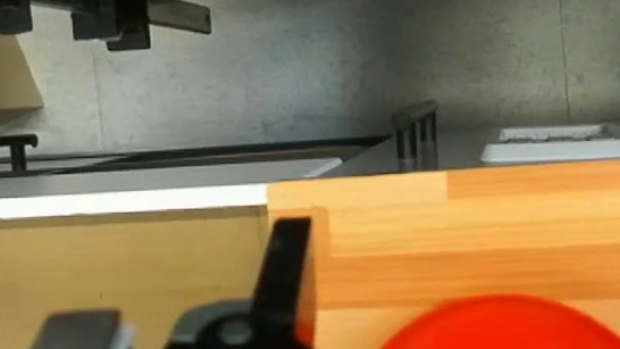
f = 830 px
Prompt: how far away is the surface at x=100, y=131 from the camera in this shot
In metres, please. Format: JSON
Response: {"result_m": 1.201}

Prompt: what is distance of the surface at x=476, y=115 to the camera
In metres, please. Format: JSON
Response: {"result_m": 1.078}

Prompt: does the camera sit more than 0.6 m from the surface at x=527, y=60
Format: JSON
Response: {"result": true}

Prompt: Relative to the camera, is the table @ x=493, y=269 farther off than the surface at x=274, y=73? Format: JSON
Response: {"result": false}

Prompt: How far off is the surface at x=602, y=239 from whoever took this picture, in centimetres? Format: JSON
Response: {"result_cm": 44.3}

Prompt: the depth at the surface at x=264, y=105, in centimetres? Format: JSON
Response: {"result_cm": 114.1}

